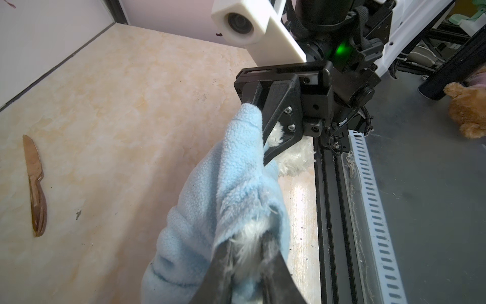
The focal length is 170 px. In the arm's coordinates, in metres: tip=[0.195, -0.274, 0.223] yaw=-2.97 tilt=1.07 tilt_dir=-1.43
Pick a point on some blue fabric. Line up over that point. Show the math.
Blue fabric: at (231, 192)
Spot straight below the gripper: (244, 242)
Error right in the picture ≈ -0.007 m
Error up in the picture ≈ 0.023 m
Picture right, in the arm's axes = (cos(yaw), sin(yaw)) = (cos(-2.97), sin(-2.97)) = (-0.985, -0.171)
Picture up, in the arm's axes = (-sin(yaw), cos(yaw)) = (0.171, -0.985)
Move = error right × picture right + error up × picture up = -0.007 × (-0.985, -0.171) + 0.023 × (0.171, -0.985) = (0.011, -0.021) m
Target = tip + move = (0.195, -0.274) + (0.011, -0.021) = (0.206, -0.295) m
Distance to move = √(0.011² + (-0.021)²) = 0.024 m
Lined up to begin with (within 0.02 m)? 0.024 ≥ 0.02, so no
